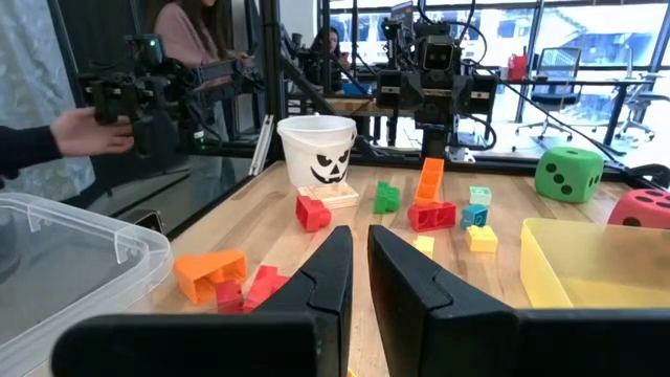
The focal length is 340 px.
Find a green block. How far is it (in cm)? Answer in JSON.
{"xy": [568, 173], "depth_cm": 56.1}
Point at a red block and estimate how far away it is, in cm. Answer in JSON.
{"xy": [433, 216], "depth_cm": 48.8}
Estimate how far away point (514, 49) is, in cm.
446.1
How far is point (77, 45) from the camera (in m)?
2.340
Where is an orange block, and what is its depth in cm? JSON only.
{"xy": [205, 270], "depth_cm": 35.0}
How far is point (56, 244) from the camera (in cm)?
21.3
